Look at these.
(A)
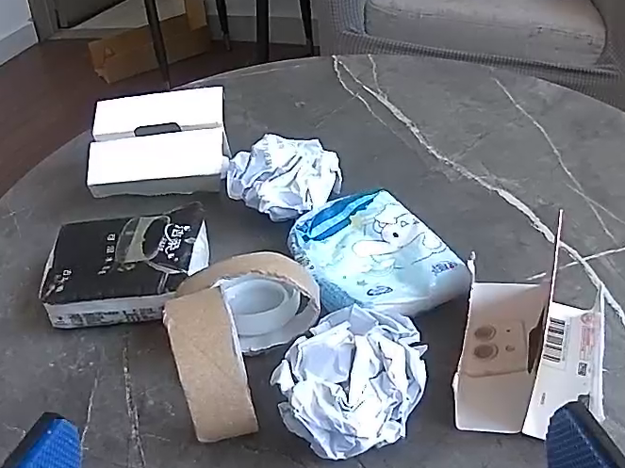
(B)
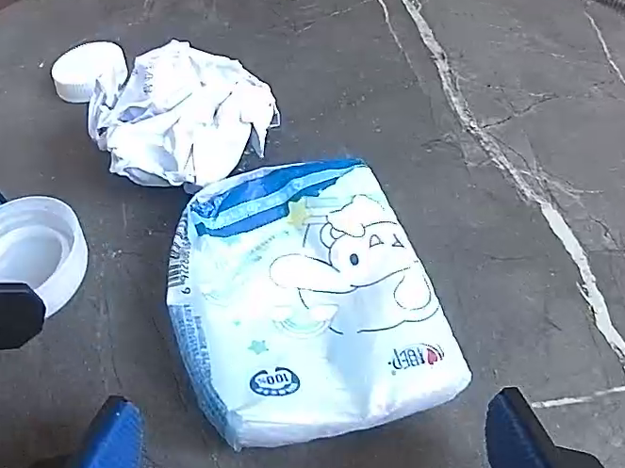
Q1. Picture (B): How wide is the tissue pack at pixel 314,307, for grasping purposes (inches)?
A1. That'd be about 2.4 inches.

